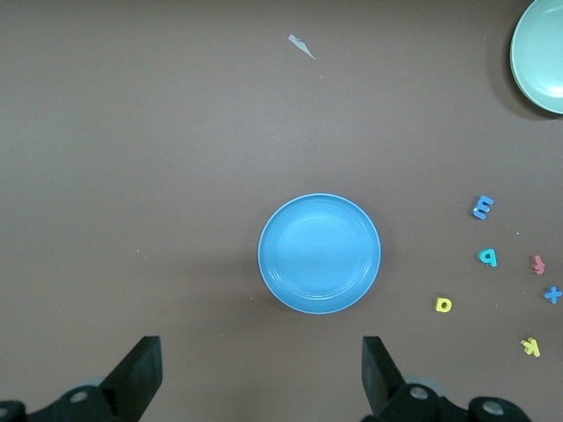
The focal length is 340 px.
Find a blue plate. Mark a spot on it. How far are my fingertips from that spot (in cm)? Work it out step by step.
Where the fingertips would meet: at (262, 343), depth ≈ 16.4 cm
Blue plate: at (319, 250), depth ≈ 56.5 cm
Ahead = object depth - fingertip depth = 56.5 - 16.4 = 40.1 cm
Right of the fingertips ≈ 6.9 cm
Down from the fingertips ≈ -0.4 cm
Straight-line distance = √(ahead² + right² + down²) = √(40.1² + 6.9² + (-0.4)²) = 40.7 cm
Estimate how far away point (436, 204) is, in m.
0.566
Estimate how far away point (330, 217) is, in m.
0.559
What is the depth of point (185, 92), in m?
0.546
